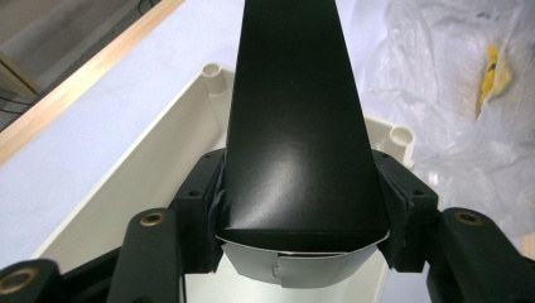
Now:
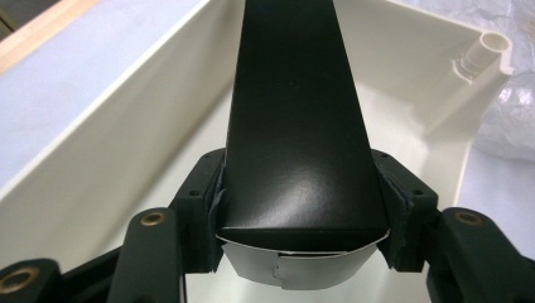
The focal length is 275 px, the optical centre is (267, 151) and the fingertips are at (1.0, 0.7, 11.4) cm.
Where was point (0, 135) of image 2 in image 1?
[3, 219]
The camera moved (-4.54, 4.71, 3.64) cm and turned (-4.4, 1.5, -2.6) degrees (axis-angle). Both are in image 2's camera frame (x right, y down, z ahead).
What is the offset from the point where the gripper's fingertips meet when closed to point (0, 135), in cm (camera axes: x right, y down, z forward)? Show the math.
Match in image 1: (3, 219)
Lens distortion: small
With the camera's turn undone = (3, 219) rotated by (4.4, -1.5, 2.6) degrees = (-10, 186)
Shift in y = 186 - 135 = 51 px
Pixels from centre = 186 - 151 = 35 px
Depth = (focal length * move down - pixels from centre * move ahead) / shift = (275 * 4.71 - 35 * 3.64) / 51 = (1295.25 - 127.4) / 51 = 1167.85 / 51 = 22.9 cm
Right of the camera ~ -22.5 cm
Down from the camera ~ -1.3 cm
From the fingertips = (right, down, depth) - fingertips = (-22.5, -1.3, 22.9) - (1.0, 0.7, 11.4) = (-23.5, -2.0, 11.5) cm
If I closed now, would that point be between the fingertips? no
